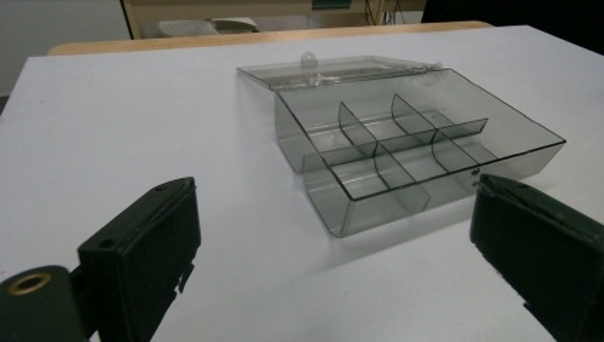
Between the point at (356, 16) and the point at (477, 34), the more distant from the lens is the point at (356, 16).
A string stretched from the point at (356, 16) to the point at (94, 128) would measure 1551 mm.
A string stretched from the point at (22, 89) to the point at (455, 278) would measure 393 mm.
